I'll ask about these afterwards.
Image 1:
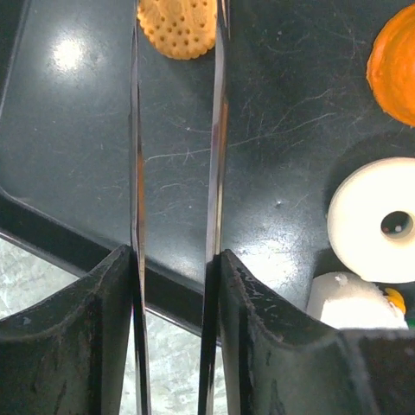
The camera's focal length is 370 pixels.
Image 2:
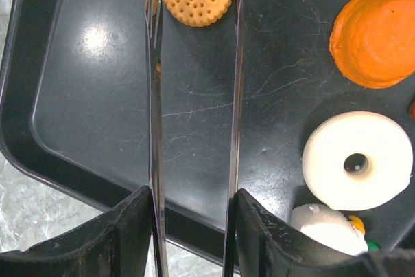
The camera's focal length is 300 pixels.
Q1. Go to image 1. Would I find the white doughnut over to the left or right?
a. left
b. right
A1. b

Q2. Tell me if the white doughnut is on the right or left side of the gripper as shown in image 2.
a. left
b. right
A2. b

